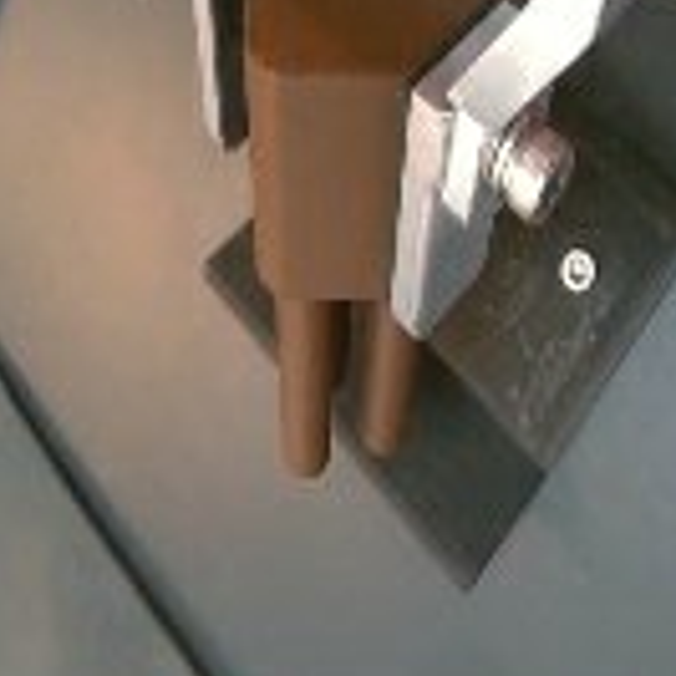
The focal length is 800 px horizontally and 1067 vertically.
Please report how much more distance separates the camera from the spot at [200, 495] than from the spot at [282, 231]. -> 204 mm behind.
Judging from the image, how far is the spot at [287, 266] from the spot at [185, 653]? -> About 244 mm.
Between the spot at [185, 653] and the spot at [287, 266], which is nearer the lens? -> The spot at [287, 266] is the nearer one.
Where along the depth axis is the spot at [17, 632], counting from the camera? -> Somewhere near 329 mm.
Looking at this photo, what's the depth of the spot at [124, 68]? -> Its depth is about 327 mm.
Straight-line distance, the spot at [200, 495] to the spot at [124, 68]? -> Looks like 138 mm.
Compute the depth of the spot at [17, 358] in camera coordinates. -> Close to 372 mm.
